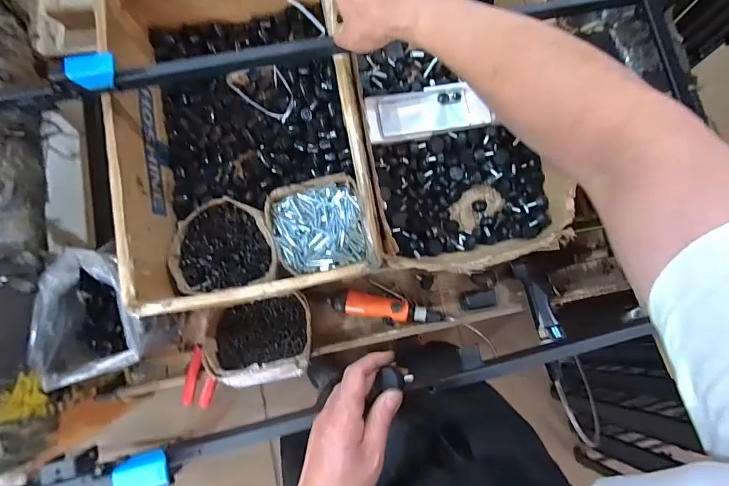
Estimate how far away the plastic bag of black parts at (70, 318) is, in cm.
56.9
